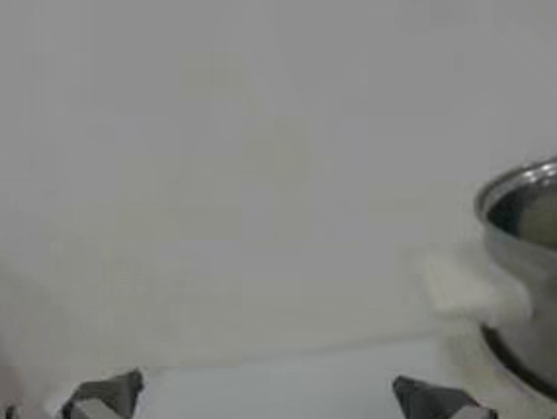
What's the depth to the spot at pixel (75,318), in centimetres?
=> 67.5 cm
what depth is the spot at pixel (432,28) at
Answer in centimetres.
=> 60.6 cm
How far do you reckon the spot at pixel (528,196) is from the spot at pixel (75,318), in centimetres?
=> 47.4 cm
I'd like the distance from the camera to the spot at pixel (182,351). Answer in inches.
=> 26.9 in
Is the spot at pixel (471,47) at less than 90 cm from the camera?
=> yes
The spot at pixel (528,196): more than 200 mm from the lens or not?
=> yes
